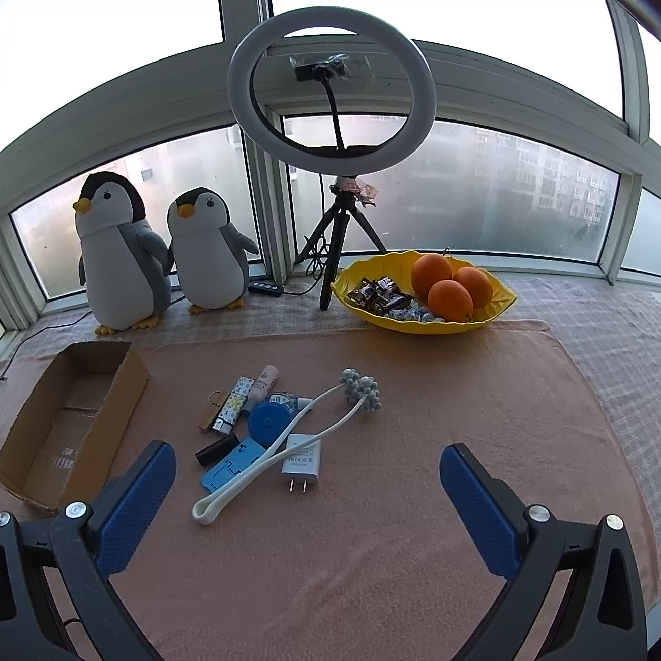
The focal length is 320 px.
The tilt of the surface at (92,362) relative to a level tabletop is 81 deg.
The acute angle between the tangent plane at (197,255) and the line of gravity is 9 deg.
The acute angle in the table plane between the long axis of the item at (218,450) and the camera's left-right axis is 41 deg.
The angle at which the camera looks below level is 39 deg.
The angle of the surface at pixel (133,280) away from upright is 11 deg.
